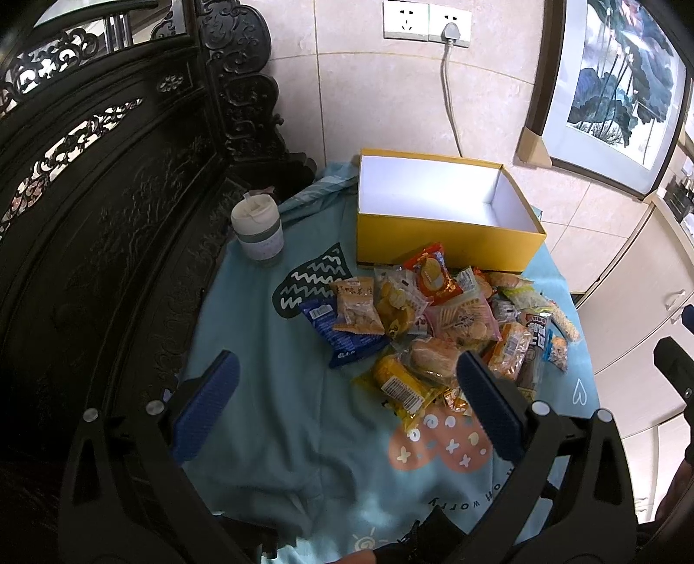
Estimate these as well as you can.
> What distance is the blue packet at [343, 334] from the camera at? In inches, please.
13.4 inches
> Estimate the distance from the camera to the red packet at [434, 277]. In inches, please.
14.1 inches
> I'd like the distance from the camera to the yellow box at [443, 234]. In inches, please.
14.8 inches
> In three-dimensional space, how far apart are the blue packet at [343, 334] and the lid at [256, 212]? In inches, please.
8.7 inches
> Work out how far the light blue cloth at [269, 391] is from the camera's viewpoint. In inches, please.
13.0 inches
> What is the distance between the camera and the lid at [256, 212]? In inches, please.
15.0 inches
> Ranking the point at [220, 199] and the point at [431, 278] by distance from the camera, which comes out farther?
the point at [220, 199]
